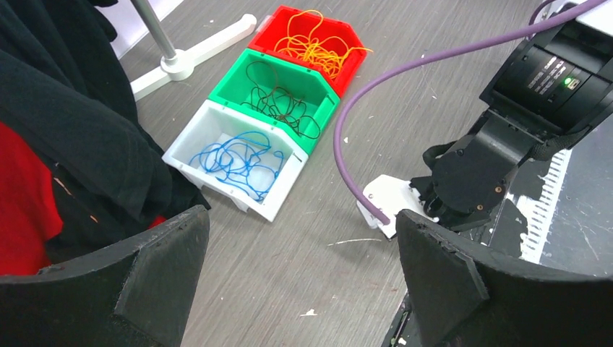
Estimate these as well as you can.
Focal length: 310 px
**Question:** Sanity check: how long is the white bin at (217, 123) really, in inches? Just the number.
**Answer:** 7.3

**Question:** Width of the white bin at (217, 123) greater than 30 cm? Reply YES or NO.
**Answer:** NO.

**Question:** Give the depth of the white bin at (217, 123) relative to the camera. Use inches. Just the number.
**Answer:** 20.4

